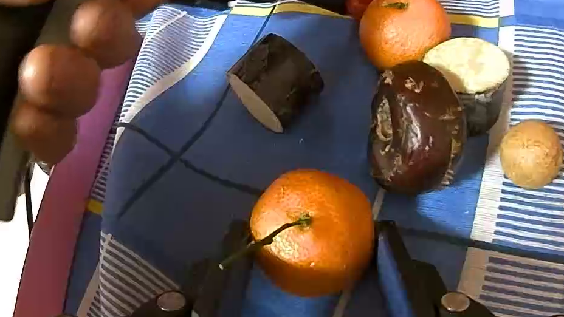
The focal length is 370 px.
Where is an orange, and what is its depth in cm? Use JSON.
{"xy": [321, 256], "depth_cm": 9.9}
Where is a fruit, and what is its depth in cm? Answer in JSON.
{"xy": [530, 152], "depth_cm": 10.1}
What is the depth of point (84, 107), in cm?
8.1
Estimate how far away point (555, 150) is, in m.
0.10
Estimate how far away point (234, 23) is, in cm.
22.2
